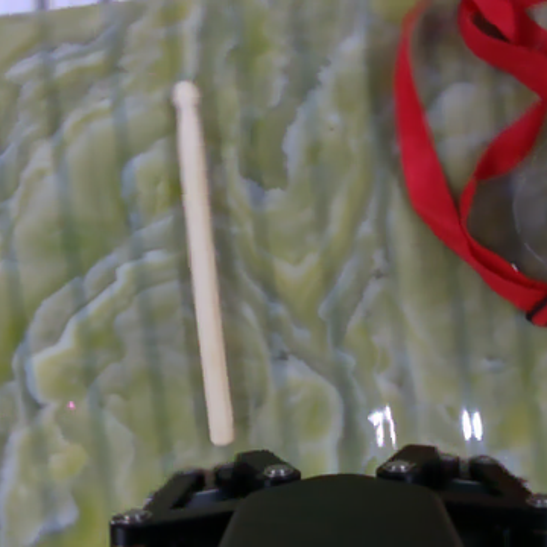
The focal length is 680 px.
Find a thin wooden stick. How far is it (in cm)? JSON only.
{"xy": [187, 91], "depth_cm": 42.8}
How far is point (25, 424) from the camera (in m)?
0.445
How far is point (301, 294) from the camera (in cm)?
44.6
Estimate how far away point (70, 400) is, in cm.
44.5
